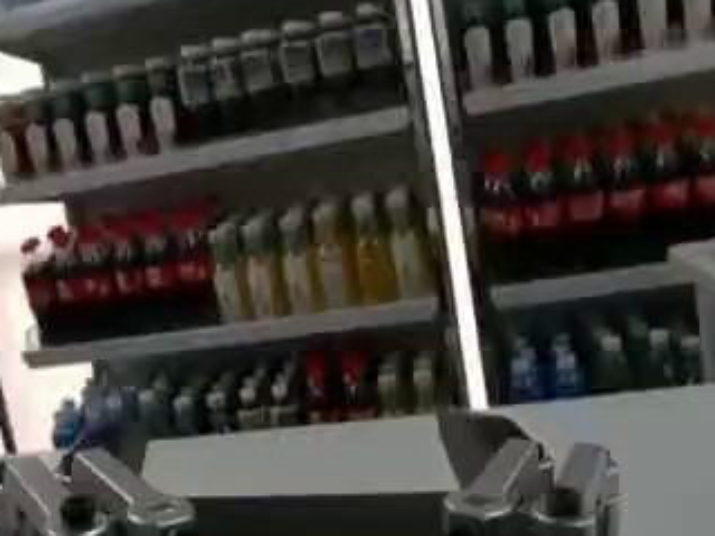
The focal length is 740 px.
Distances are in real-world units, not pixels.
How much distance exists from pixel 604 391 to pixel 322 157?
794 millimetres

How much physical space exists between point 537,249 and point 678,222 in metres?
0.24

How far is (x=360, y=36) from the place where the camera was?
4.631ft

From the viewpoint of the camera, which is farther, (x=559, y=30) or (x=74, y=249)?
(x=74, y=249)

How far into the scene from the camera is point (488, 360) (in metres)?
1.33

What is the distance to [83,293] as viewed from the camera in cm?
150.7

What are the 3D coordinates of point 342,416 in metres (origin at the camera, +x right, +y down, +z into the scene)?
(-0.032, 0.294, 1.470)

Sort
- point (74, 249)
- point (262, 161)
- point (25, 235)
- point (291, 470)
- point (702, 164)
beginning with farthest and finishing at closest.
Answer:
point (25, 235) → point (262, 161) → point (74, 249) → point (702, 164) → point (291, 470)

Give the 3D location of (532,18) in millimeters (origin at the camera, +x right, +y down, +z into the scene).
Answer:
(314, -452, 1385)

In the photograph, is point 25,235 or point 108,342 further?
point 25,235

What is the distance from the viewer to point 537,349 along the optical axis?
4.984 feet

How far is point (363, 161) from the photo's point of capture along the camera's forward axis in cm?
174.4

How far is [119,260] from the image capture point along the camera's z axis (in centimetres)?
150.4

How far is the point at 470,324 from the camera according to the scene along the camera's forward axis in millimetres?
1295

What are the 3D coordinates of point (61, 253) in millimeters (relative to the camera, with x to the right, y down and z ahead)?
(-635, -32, 1528)

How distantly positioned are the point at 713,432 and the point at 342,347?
107.3 centimetres

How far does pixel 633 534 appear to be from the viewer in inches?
17.89

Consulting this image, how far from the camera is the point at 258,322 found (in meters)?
1.46

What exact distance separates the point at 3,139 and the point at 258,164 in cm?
57.0

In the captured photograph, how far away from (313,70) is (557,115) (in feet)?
1.77

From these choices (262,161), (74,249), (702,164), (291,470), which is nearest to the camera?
(291,470)

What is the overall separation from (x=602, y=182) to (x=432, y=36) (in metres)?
0.42

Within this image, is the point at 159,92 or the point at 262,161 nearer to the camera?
the point at 159,92
